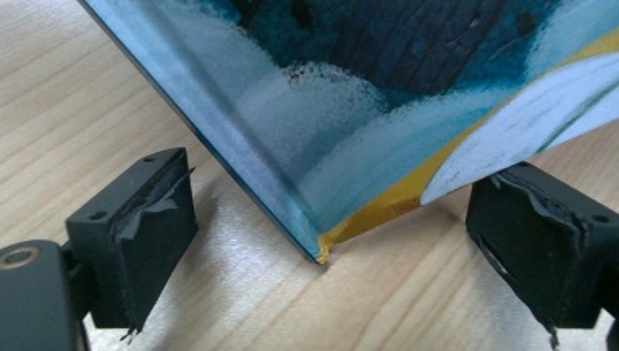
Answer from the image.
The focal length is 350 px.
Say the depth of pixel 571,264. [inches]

2.5 inches

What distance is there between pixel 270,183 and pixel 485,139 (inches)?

2.0 inches

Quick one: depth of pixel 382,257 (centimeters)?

9.6 centimeters

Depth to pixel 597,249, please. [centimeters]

6.2 centimeters

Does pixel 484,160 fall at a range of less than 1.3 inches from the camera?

no

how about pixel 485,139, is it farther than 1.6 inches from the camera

yes

